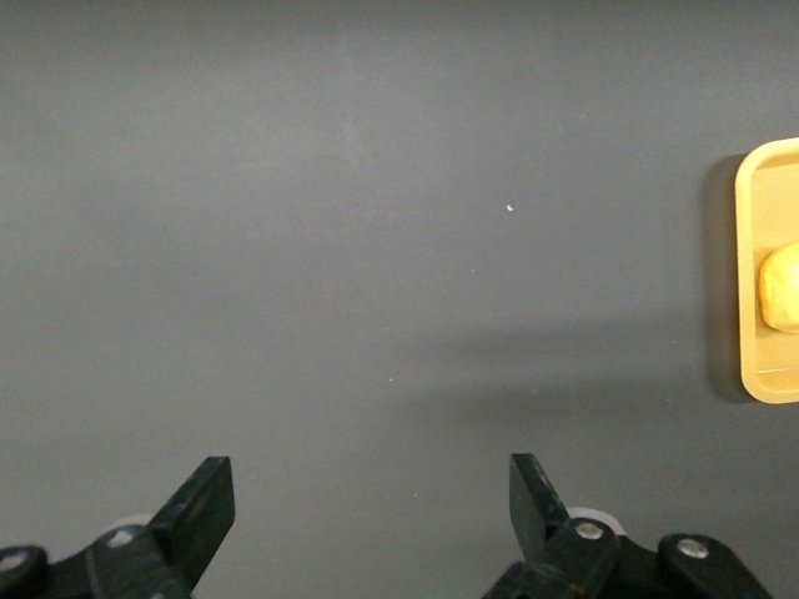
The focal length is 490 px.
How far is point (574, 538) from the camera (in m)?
0.103
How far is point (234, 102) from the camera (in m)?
0.500
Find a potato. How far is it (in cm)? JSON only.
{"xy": [779, 287], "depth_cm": 46.3}
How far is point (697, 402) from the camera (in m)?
0.527
